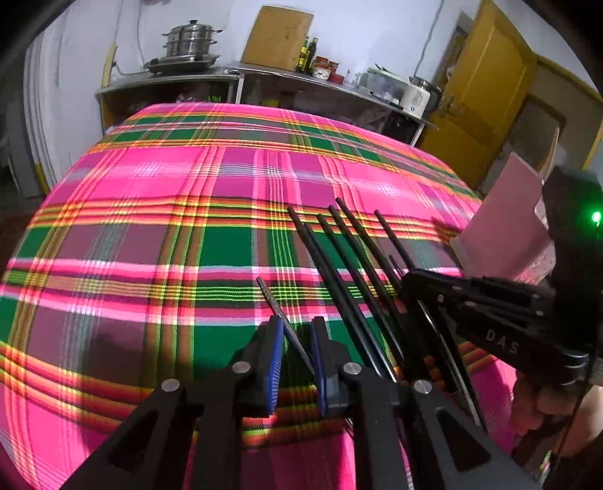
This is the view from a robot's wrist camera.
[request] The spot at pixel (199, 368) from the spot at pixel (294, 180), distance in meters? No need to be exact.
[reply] 0.19 metres.
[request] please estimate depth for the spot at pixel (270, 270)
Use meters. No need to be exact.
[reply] 0.15 metres.
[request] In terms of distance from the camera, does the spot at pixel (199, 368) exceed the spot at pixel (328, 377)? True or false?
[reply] True.
